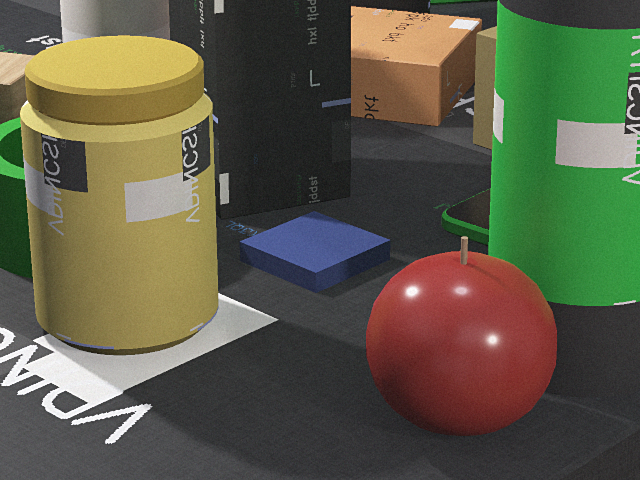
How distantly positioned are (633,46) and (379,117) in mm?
353

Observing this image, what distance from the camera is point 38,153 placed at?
2.292ft

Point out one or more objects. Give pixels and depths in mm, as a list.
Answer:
- tile (315,251): 797 mm

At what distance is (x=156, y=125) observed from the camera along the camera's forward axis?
69.0 cm

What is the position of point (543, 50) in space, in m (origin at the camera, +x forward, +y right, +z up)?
(0.644, 0.081, 0.069)

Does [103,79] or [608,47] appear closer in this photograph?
[608,47]

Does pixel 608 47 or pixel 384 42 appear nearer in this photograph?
pixel 608 47

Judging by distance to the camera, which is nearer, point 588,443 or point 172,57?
point 588,443

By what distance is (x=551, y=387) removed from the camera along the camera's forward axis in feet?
2.281

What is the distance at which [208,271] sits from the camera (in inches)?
28.83

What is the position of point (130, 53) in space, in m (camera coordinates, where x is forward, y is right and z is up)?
(0.719, -0.077, 0.076)

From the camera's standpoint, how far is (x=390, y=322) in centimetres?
64.4

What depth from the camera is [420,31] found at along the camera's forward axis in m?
1.010

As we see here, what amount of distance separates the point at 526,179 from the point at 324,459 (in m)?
0.130

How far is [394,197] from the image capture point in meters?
0.880

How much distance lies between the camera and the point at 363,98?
978mm

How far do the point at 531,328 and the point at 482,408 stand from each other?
3.4cm

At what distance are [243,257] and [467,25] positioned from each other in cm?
27.6
